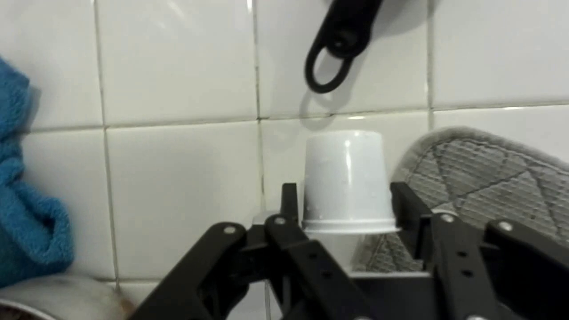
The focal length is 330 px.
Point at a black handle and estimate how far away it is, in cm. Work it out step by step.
Pixel: (344, 38)
Edges: (318, 31), (361, 52)
Span in the image = √((361 − 318)² + (52 − 31)²) = 48 px
Real span ≈ 2.5 cm
Distance from the camera = focal length × real span ÷ span in the image = 330 × 2.5 ÷ 48 = 17.2 cm
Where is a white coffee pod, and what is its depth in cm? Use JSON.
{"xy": [348, 182], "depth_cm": 15.9}
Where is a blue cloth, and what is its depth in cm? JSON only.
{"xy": [30, 213], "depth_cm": 22.3}
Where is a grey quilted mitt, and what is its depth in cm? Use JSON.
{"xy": [485, 178], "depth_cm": 20.0}
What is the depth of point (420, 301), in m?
0.086
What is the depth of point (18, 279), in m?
0.223
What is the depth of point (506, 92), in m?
0.203
